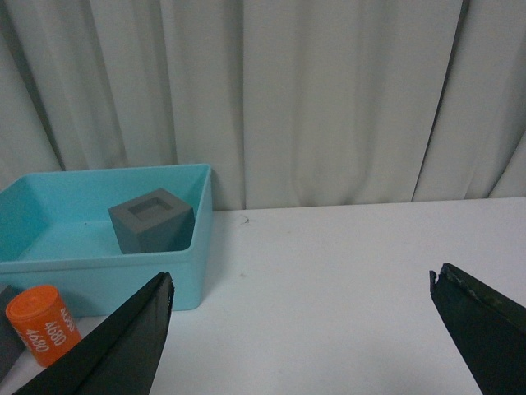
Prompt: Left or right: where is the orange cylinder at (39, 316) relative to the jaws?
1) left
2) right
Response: 1

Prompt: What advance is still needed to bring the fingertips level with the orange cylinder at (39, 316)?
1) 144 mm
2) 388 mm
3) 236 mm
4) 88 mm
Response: 1

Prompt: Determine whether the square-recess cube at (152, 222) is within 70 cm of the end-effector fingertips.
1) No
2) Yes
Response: 2

